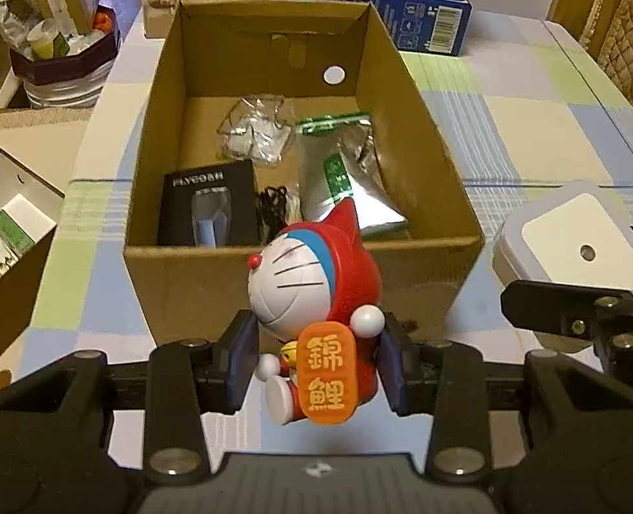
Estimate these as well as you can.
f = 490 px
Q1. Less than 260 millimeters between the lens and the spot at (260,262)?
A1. yes

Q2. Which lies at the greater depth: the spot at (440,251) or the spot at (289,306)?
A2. spot at (440,251)

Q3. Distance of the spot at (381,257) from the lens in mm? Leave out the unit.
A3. 270

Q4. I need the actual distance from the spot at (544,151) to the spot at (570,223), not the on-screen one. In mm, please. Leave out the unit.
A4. 421

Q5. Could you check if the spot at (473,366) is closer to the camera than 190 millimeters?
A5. yes

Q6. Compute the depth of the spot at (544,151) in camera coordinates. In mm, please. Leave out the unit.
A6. 548

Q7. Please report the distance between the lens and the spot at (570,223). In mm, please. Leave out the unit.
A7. 184

